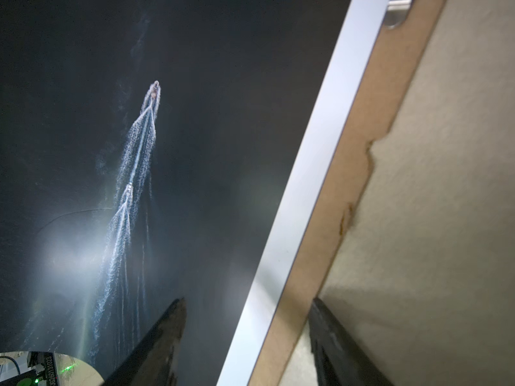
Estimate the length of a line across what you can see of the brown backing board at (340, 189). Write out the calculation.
Physical size ~ 1.4 cm
Edges: (324, 182), (359, 197)
Size in pixels = sqrt((359 - 324)**2 + (197 - 182)**2) = 38 px
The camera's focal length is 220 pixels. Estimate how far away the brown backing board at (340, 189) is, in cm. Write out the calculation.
Depth = focal length * physical size / size in pixels = 220 * 1.4 / 38 = 8.1 cm
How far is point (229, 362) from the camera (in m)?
0.113
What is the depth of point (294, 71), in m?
0.102
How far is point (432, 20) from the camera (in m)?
0.074
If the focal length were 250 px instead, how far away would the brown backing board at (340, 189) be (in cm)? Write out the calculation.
Depth = focal length * physical size / size in pixels = 250 * 1.4 / 38 = 9.2 cm
